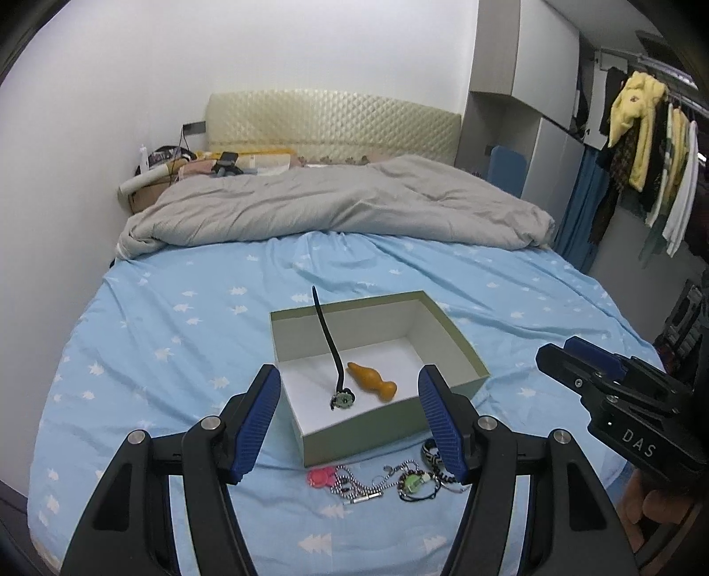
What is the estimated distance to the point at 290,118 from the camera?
142.1 cm

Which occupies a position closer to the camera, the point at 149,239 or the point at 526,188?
the point at 149,239

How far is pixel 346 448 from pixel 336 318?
185 millimetres

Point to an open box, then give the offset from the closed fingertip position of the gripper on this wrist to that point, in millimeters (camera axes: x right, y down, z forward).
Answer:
(461, 337), offset (156, 21, 225)

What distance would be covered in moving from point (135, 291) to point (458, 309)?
72.9cm

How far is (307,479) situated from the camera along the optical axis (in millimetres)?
274

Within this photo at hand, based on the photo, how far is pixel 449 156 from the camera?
5.734ft

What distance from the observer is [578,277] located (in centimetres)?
78.7

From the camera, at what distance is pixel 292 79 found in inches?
51.87

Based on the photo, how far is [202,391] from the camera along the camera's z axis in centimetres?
34.5

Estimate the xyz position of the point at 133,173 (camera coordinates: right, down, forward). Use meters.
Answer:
(-1.295, -0.741, 1.130)

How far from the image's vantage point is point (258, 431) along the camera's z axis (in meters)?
0.085

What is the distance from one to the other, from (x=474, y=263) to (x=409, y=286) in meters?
0.275

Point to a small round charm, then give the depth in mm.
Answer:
(343,399), 368 mm

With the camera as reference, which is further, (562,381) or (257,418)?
(562,381)

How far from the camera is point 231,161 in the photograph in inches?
44.52

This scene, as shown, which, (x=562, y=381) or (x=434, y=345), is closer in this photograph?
(x=562, y=381)

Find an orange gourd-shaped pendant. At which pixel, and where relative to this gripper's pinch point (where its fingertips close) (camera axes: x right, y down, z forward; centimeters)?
(371,381), offset (3.3, 8.9, 25.7)

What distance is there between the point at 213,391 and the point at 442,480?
34.2 cm

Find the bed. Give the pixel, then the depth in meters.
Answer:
(154, 337), 0.407 meters

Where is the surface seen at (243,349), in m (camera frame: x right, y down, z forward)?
(-0.175, 0.087, 0.424)
